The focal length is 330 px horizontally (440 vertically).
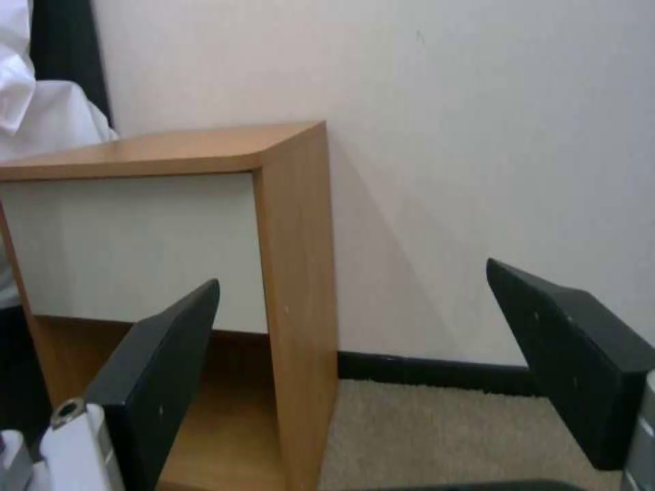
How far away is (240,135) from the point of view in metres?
0.528

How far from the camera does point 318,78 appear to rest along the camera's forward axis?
0.631 meters

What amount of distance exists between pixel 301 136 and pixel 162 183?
0.655 feet

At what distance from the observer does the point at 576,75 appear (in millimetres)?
552

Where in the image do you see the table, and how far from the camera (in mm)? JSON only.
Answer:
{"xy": [293, 273], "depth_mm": 458}

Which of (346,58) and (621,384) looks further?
(346,58)

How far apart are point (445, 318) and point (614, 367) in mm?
664

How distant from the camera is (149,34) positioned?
0.673 meters

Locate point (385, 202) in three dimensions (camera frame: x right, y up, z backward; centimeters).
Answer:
(11.5, 6.7, -66.3)

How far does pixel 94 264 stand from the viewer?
0.429 metres

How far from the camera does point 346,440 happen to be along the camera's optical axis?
2.128 feet

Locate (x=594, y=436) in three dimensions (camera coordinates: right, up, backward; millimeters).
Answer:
(61, -33, -76)

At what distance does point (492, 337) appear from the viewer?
689 mm

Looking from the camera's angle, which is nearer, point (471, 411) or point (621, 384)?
point (621, 384)

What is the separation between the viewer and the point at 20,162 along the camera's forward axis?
16.40 inches

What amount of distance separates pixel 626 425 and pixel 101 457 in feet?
0.362

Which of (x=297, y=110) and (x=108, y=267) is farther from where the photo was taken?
(x=297, y=110)

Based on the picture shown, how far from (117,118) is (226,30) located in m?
0.304
